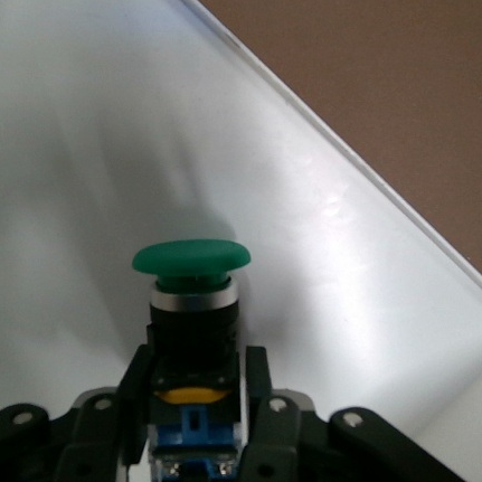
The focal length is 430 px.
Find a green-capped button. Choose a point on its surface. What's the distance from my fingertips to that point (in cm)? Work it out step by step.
Where the fingertips would meet: pixel (205, 372), depth ≈ 16.4 cm
Green-capped button: pixel (185, 266), depth ≈ 14.1 cm
Forward = object depth - fingertip depth = 14.1 - 16.4 = -2.3 cm
Right of the fingertips ≈ -0.5 cm
Down from the fingertips ≈ -4.3 cm
Total distance = √(forward² + right² + down²) = √((-2.3)² + (-0.5)² + (-4.3)²) = 4.9 cm
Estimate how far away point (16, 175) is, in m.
0.165
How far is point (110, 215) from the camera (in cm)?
17.1
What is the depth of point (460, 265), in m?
0.236
